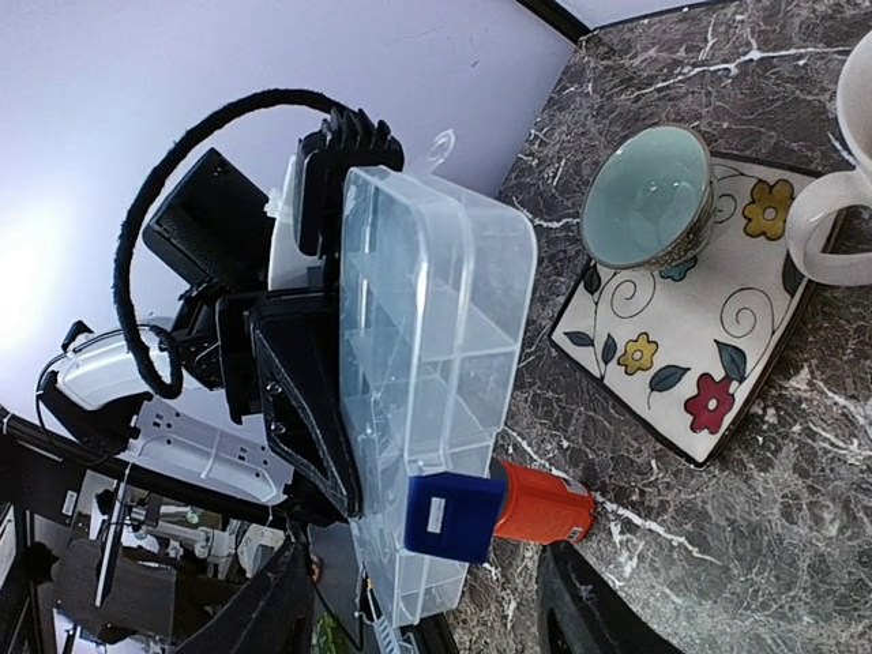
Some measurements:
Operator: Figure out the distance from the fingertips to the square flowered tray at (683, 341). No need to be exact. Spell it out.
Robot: two hundred seventy-six millimetres
